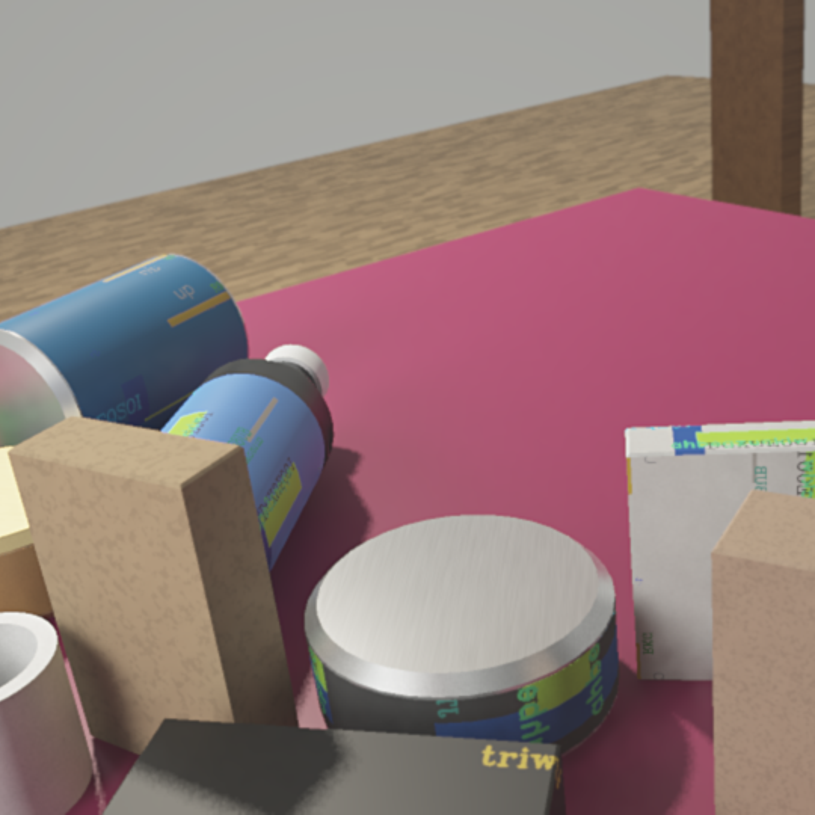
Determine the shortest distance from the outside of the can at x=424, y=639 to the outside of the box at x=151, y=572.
0.007 meters.
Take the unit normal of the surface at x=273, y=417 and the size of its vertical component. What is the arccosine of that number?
43 deg.
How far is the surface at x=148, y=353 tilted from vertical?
21 deg.
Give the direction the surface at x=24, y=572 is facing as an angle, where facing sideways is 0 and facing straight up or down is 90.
0 deg.
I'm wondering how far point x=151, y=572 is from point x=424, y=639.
0.070 meters.
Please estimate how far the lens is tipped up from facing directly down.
67 deg.
